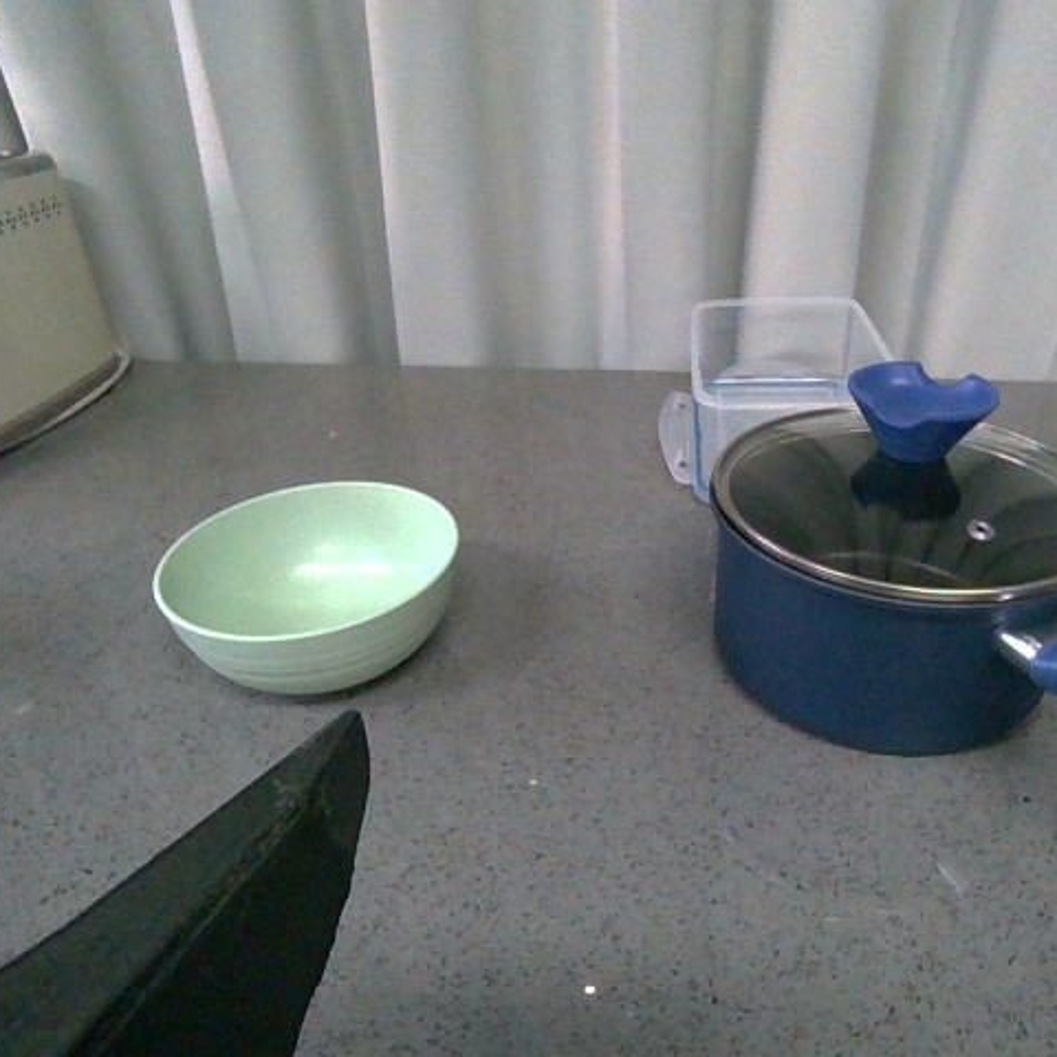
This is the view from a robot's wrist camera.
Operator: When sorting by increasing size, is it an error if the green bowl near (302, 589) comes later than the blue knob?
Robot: no
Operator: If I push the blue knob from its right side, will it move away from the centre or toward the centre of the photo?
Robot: toward the centre
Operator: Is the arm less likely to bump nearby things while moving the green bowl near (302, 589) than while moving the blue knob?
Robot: no
